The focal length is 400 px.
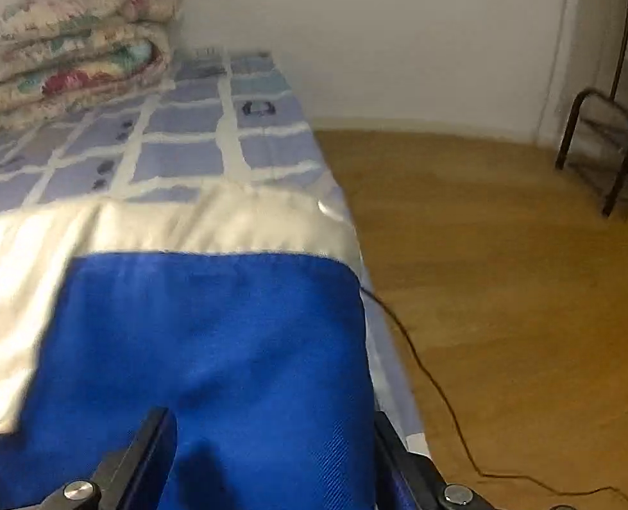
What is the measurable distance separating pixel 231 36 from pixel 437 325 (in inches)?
42.69

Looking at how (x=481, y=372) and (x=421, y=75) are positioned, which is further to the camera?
(x=421, y=75)

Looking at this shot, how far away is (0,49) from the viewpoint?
1.900ft

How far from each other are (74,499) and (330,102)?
145.8cm

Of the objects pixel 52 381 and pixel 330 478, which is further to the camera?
pixel 52 381

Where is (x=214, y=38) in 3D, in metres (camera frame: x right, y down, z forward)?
(-0.299, -0.731, 1.146)

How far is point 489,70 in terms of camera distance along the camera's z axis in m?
1.358

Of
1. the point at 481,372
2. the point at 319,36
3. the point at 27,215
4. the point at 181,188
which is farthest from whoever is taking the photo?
the point at 319,36

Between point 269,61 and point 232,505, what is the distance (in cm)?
111.1

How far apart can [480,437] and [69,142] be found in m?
0.855

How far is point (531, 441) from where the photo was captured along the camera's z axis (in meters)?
0.532

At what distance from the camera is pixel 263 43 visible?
47.00 inches

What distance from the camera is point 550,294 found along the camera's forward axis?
81.0 cm

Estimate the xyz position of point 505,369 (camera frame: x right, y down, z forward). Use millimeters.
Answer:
(355, 194, 640)

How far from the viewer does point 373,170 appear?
3.799ft

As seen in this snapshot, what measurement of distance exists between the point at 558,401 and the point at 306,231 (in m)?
0.676

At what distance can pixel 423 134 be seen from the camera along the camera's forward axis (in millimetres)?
1441

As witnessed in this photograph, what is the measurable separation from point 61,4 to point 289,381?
0.856m

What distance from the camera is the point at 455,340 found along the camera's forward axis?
680 millimetres

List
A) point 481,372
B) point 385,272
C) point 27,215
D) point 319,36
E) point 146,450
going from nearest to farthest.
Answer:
point 146,450
point 27,215
point 481,372
point 385,272
point 319,36

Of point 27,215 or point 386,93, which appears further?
point 386,93

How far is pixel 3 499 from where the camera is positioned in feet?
0.293

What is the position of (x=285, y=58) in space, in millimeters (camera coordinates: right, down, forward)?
(-75, -680, 1242)
